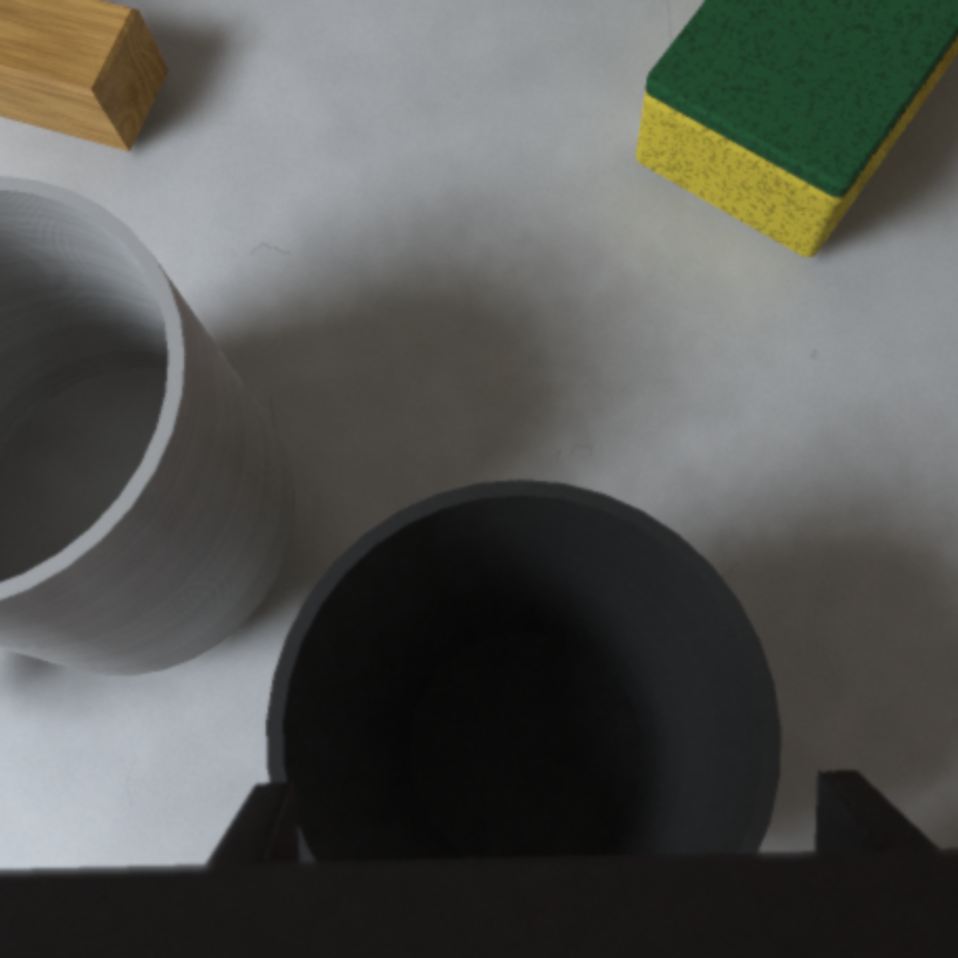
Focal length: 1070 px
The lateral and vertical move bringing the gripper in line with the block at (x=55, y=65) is 12.4 centimeters left and 12.9 centimeters up.
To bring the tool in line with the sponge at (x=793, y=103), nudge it right.
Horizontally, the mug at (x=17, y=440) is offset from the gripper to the left.
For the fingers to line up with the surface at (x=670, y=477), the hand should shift 4.3 centimeters right.
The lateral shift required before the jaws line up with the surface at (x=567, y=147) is 1.9 centimeters right.
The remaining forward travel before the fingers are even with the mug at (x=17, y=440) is 16.9 centimeters.
